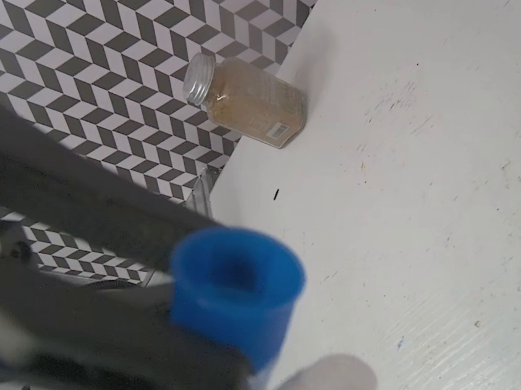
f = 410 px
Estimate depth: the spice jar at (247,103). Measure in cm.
38.7
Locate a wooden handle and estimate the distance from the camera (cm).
Not in frame.
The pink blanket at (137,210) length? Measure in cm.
Not in frame.
